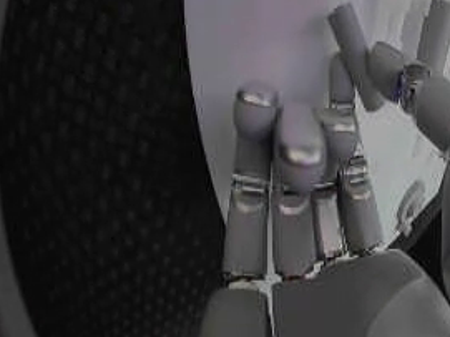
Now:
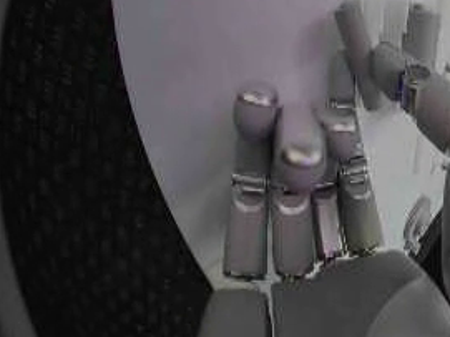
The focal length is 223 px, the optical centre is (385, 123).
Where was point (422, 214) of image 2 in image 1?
[415, 198]
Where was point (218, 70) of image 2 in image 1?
[268, 9]
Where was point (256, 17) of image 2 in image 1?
out of view
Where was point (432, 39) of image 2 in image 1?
[449, 26]
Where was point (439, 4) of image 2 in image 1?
out of view
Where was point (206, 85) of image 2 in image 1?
[255, 19]
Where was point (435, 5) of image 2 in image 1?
out of view
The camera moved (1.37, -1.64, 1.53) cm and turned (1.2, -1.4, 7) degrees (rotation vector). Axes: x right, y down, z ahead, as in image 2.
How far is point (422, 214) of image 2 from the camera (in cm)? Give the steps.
In image 1: (415, 198)
Lens distortion: too large to triangulate
Depth ≈ 31.4 cm
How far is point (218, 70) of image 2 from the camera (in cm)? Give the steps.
In image 1: (268, 9)
Lens distortion: too large to triangulate
Depth ≈ 7.9 cm
